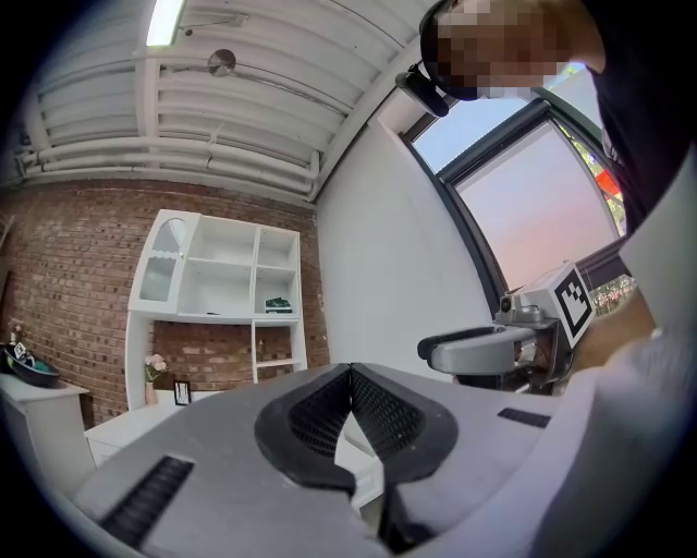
Question: Where along the depth axis is the spot at [231, 158], counting from the camera (meters)? Just the number.
Answer: 1.100

Question: distance from camera to the spot at [399, 161] (meters)? Just the number.
Answer: 0.860

Question: Estimate the camera's range to the spot at [476, 268]. Report lengths in meters. Just the number.
Answer: 0.692

Question: Estimate depth: the spot at [274, 375]. Report lengths in meters. Just the number.
Answer: 1.046

Question: Need depth of the spot at [354, 341] from the camera. Report lengths in meters. Just the number.
Answer: 1.064

